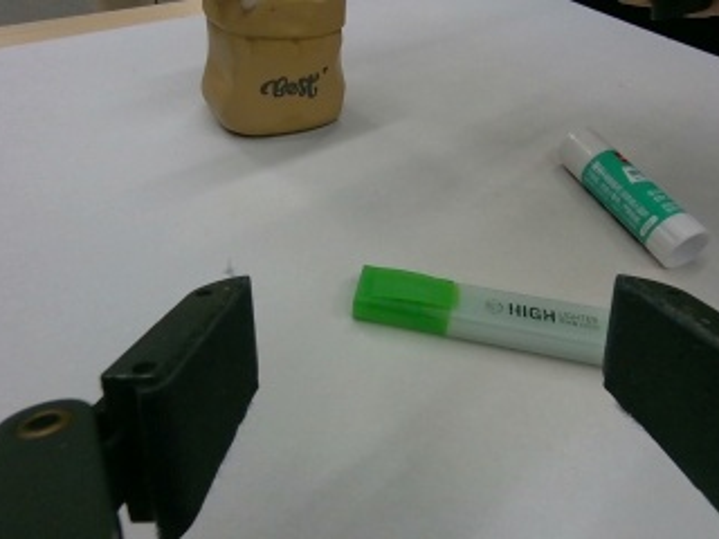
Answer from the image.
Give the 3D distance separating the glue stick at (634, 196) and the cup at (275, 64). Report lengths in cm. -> about 20.0 cm
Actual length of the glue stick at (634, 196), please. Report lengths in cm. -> about 9.8 cm
